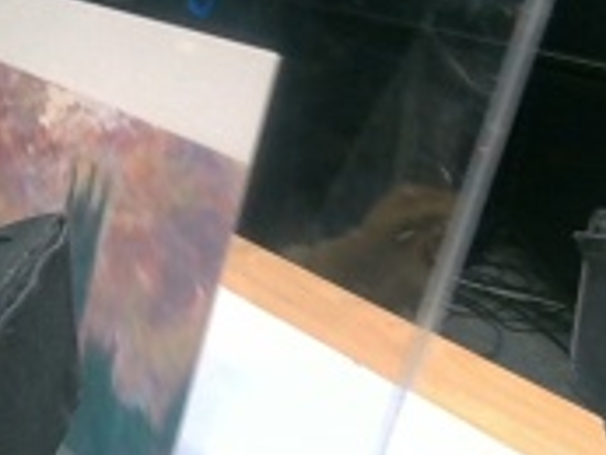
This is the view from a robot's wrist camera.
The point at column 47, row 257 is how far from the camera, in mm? about 87mm
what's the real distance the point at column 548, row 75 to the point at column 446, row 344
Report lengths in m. about 0.676m
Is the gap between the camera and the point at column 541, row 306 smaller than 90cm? no
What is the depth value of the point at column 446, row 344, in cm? about 55.4cm
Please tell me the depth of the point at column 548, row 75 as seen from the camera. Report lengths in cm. about 110.6cm
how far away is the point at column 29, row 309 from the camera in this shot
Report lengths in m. about 0.081m
